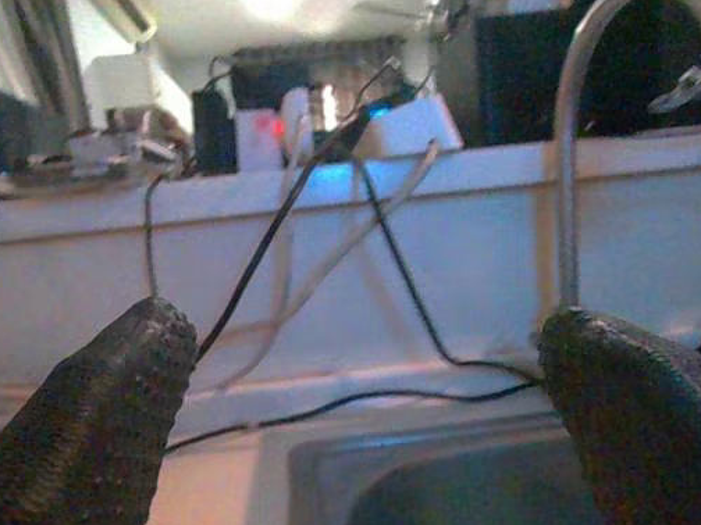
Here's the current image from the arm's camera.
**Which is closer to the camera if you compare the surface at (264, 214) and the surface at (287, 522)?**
the surface at (287, 522)

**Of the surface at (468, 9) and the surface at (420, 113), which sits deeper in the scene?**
the surface at (468, 9)

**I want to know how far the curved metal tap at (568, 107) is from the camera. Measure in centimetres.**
47.4 cm

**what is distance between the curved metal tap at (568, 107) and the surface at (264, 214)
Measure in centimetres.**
26.7 cm

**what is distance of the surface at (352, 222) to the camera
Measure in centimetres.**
50.5 cm

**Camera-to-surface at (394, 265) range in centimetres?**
51.5 cm

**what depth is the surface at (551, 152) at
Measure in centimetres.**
51.7 cm

